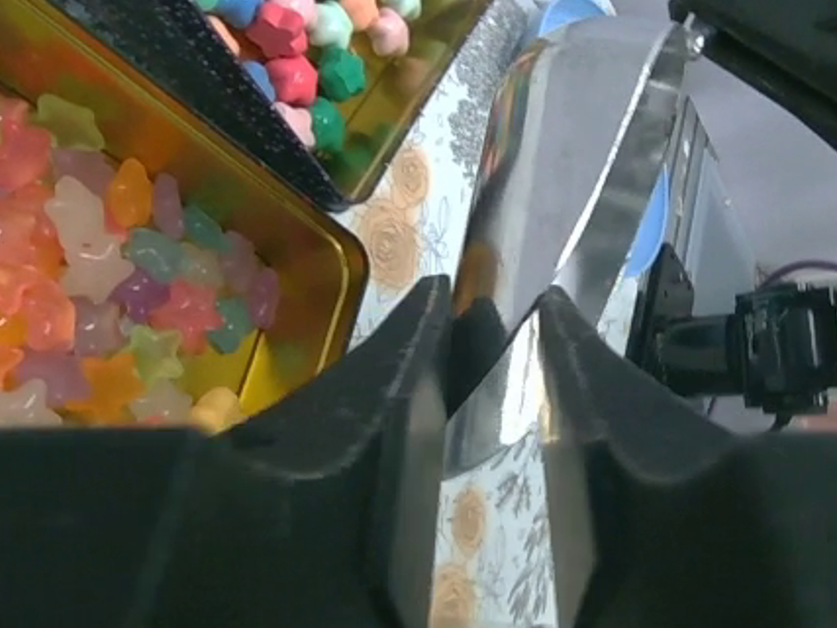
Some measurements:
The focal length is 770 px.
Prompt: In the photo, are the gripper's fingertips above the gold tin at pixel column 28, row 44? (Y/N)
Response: N

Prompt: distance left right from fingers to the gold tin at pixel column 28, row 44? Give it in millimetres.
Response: 125 millimetres left

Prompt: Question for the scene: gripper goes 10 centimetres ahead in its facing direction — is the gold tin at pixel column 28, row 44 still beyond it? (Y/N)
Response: N

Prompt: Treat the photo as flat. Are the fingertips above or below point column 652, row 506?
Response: above

